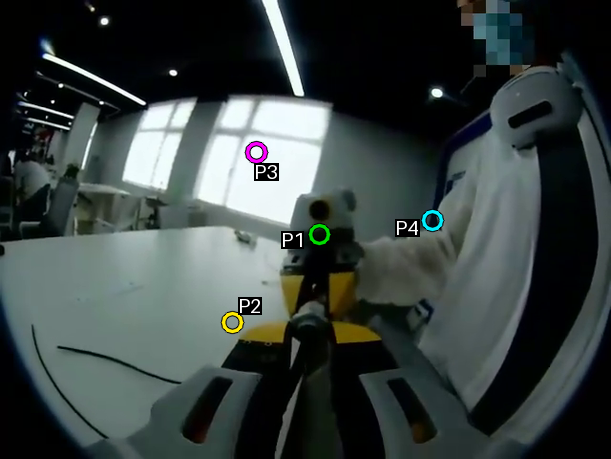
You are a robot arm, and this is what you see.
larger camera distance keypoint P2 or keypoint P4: Keypoint P4
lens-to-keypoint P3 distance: 2.53 m
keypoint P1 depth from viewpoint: 0.24 m
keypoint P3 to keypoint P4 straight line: 2.46 m
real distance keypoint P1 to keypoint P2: 0.45 m
